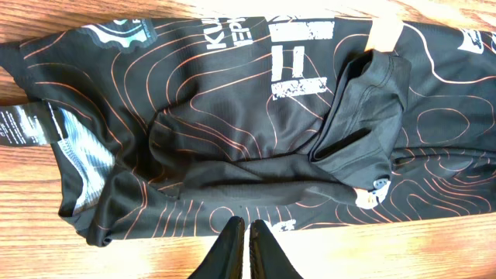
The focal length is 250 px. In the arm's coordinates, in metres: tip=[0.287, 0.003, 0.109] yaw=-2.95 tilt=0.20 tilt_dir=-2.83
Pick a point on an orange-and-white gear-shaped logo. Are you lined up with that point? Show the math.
Orange-and-white gear-shaped logo: at (126, 34)
Spot straight below the gripper: (220, 128)
Offset right in the picture ≈ -0.056 m
Offset up in the picture ≈ 0.064 m
Picture right, in the arm's axes = (cos(yaw), sin(yaw)) = (cos(-2.95), sin(-2.95)) = (-0.982, -0.190)
Picture up, in the arm's axes = (-sin(yaw), cos(yaw)) = (0.190, -0.982)
Move = offset right * picture right + offset up * picture up = -0.056 * (-0.982, -0.190) + 0.064 * (0.190, -0.982) = (0.067, -0.052) m
Goal = tip + move = (0.287, 0.003) + (0.067, -0.052) = (0.354, -0.049) m
Distance to move = sqrt(0.067^2 + (-0.052)^2) = 0.085 m
Lined up (within 0.02 m)? 0.085 >= 0.02, so no
